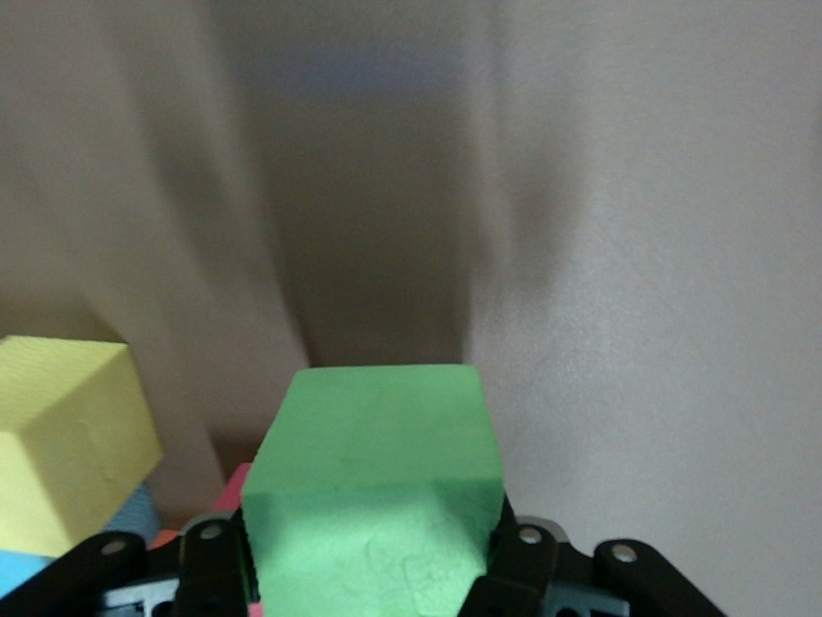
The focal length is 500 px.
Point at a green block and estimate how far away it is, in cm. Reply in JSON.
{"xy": [373, 494], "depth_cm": 11.1}
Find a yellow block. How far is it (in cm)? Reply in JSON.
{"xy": [78, 436], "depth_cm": 19.1}
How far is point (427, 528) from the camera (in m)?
0.114
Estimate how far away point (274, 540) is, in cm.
11.3
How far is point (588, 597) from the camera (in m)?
0.102
